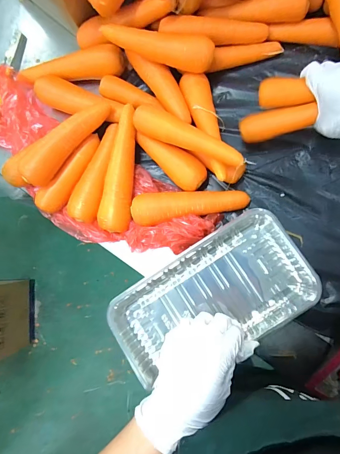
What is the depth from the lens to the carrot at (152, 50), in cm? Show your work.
Edge pixels: (102, 33), (215, 48)
Real size parallel to the image plane ~ 17.0 cm
Size in the image = sqrt((215 - 102)**2 + (48 - 33)**2) = 114 px
Focal length ~ 300 px
Depth = focal length * real size / size in the image = 300 * 17.0 / 114 = 44.7 cm
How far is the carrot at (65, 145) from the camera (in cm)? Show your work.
Edge pixels: (101, 104), (28, 184)
Real size parallel to the image plane ~ 17.0 cm
Size in the image = sqrt((101 - 28)**2 + (184 - 104)**2) = 108 px
Depth = focal length * real size / size in the image = 300 * 17.0 / 108 = 47.2 cm
